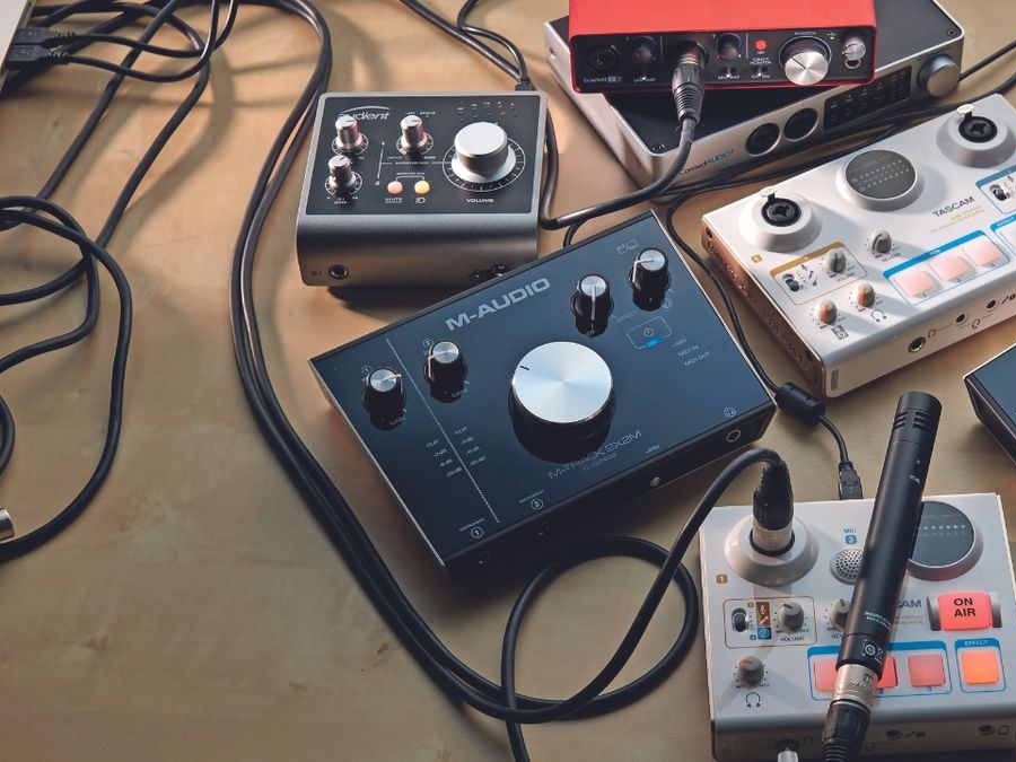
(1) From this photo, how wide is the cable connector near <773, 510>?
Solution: 19 mm
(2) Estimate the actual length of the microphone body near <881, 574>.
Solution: 169 mm
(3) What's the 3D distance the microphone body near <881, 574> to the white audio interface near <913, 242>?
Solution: 232 mm
